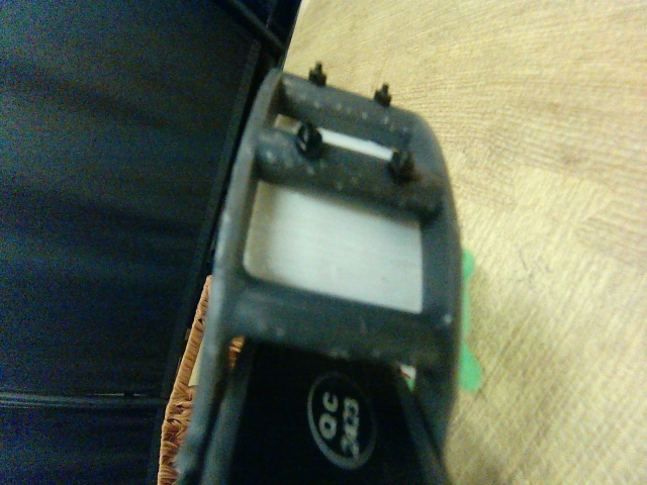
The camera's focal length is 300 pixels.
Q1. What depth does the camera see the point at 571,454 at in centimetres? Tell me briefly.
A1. Close to 8.4 cm.

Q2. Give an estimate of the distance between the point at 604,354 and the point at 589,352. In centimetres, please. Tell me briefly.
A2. Looks like 0.4 cm.

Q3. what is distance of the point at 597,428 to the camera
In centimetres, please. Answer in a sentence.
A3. I'd say 8.1 cm.

